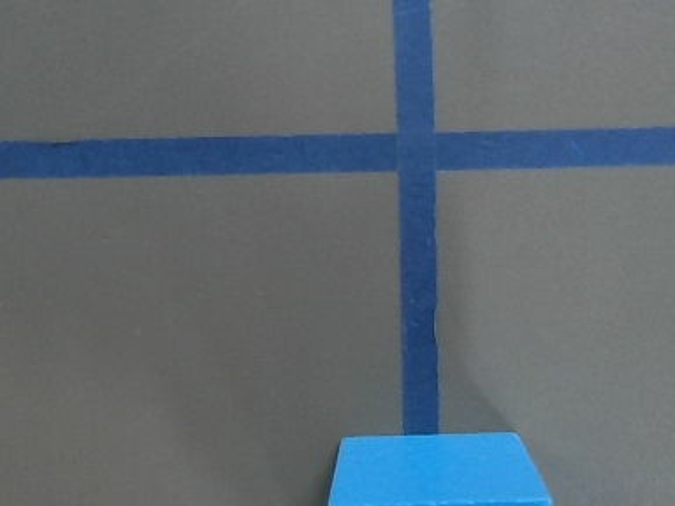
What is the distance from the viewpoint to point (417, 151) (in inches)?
8.56

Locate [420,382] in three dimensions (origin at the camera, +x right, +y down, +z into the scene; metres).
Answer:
(0.023, 0.035, 0.222)

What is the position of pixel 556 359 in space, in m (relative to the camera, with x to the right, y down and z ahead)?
(0.060, 0.029, 0.219)

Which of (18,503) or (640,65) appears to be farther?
(18,503)

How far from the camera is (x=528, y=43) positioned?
0.213 metres

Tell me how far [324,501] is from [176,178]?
0.320 feet

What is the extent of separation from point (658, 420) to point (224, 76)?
0.493 feet

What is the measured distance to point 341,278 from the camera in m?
0.222

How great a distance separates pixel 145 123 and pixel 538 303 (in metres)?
0.116

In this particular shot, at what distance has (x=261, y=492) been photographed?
228mm

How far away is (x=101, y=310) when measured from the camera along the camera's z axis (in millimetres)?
227

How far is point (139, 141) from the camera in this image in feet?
0.731

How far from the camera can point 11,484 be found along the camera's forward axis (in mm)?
233

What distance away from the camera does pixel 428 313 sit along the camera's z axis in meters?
0.221

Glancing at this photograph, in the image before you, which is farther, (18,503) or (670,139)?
(18,503)

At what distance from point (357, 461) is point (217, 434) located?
4.4cm

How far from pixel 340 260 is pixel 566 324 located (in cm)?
6.4

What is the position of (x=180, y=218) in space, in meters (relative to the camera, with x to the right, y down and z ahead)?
(-0.042, -0.009, 0.224)

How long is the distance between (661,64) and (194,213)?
131 mm

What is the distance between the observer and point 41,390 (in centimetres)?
23.0
